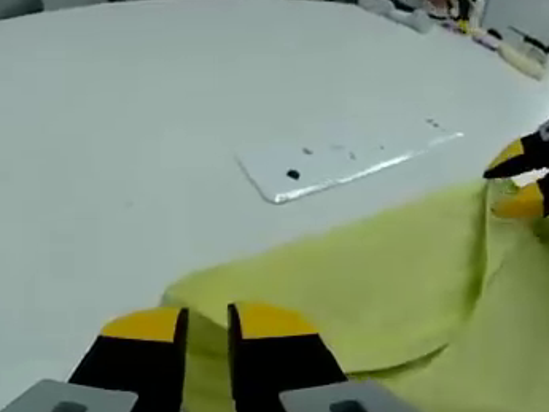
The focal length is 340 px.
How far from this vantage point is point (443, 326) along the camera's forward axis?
17.2 cm

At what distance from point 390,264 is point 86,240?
0.598 ft

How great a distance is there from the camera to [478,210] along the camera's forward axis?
0.838 feet

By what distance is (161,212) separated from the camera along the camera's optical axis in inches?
7.96

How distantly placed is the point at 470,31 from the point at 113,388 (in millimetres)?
1486

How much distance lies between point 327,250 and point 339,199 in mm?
54

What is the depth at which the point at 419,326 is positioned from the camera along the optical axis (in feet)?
0.561

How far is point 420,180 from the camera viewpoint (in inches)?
11.04

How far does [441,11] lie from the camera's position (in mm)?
1041

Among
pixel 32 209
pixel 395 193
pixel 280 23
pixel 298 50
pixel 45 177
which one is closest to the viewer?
pixel 32 209

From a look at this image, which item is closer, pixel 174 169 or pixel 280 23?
pixel 174 169

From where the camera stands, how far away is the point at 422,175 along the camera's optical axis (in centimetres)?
28.5

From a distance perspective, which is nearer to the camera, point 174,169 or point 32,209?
point 32,209

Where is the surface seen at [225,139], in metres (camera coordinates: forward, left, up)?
(0.268, 0.040, 0.054)

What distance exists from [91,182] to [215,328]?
13.4 centimetres

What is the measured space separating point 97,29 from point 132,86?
23.2 centimetres

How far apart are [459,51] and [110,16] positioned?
2.780ft

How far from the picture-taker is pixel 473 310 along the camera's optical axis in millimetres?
183

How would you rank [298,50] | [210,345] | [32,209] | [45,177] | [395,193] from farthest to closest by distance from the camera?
[298,50] → [395,193] → [45,177] → [32,209] → [210,345]

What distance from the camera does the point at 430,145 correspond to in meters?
0.328

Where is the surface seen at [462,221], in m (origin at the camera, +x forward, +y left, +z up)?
(0.242, -0.152, -0.018)

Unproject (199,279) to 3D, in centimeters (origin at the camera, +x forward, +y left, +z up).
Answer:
(17.0, 3.7, -3.9)

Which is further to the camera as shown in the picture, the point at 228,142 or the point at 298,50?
the point at 298,50
